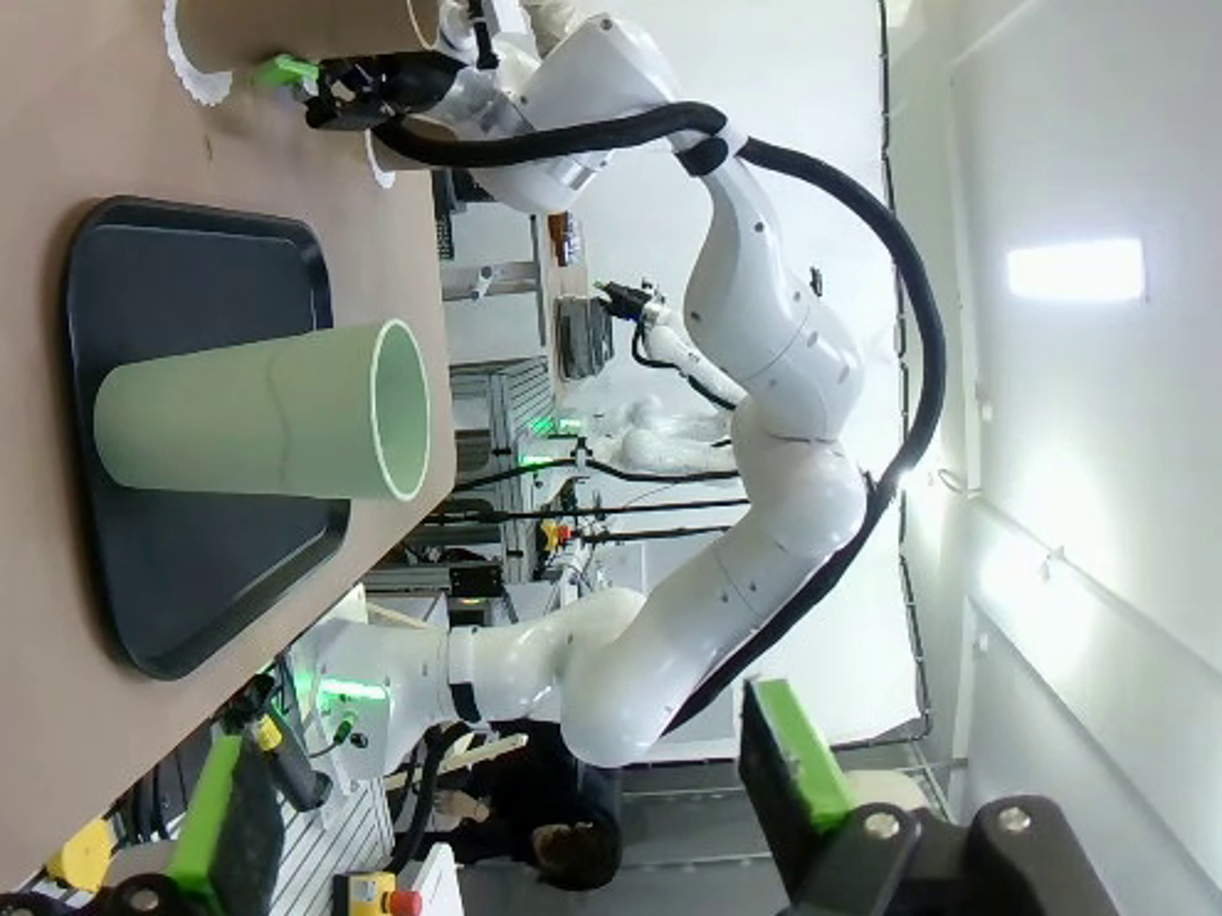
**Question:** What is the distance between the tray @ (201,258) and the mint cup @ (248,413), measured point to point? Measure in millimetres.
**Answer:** My estimate is 193mm.

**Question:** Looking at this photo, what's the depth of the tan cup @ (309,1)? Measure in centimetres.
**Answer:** Roughly 48.8cm from the viewpoint.

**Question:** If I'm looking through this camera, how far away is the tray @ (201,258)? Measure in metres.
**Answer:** 0.543m from the camera.

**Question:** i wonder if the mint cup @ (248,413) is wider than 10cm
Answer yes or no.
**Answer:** no

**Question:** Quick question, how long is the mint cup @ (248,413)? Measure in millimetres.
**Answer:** I'd guess 177mm.

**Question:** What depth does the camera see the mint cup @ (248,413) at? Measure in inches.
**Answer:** That's 15.5in.

